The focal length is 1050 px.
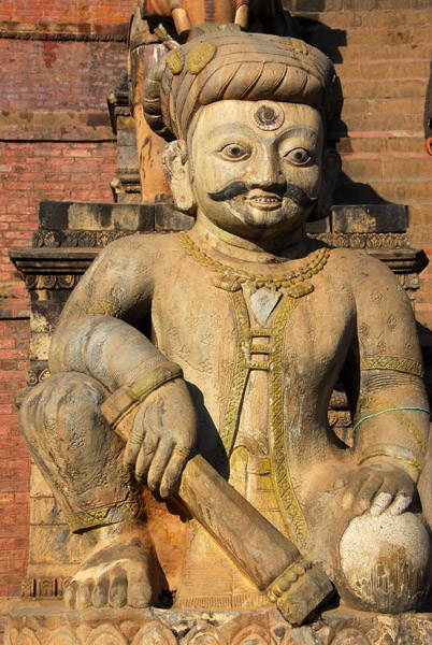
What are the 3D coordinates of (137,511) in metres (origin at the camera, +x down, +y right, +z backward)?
(0.70, -0.29, -3.87)

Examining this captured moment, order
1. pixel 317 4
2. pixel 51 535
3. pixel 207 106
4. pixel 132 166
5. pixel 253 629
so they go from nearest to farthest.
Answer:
pixel 253 629 < pixel 207 106 < pixel 51 535 < pixel 132 166 < pixel 317 4

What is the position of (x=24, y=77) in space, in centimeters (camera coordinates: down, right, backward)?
(-301, -236, -1287)

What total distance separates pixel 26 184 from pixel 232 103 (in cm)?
856

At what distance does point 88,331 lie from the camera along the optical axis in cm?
389

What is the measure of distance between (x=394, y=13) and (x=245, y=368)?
8.66 m

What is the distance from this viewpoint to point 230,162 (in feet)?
13.3

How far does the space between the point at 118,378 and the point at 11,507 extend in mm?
6197

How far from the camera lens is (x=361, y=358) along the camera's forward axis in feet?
13.7

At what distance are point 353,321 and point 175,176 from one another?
978 millimetres

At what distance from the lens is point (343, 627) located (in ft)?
11.4

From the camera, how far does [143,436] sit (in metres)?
3.61

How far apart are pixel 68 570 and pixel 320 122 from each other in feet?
8.56

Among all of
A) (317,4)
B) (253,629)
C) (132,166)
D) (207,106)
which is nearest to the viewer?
(253,629)

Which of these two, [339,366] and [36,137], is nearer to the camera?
[339,366]

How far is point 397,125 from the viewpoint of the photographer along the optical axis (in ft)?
34.2

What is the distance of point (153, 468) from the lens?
3625mm

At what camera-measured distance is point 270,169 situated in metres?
3.99

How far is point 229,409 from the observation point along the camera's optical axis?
3945 mm

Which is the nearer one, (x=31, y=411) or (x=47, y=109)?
(x=31, y=411)

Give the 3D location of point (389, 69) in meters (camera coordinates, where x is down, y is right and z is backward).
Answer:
(-2.67, 1.83, -11.02)

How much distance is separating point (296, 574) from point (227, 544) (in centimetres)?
26

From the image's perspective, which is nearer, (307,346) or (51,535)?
(307,346)
